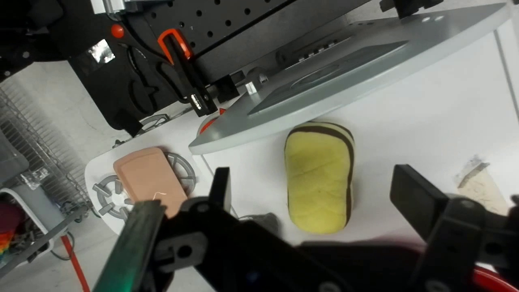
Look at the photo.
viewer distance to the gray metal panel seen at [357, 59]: 248 millimeters.
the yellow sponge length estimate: 85 millimeters.
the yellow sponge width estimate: 47 millimeters.
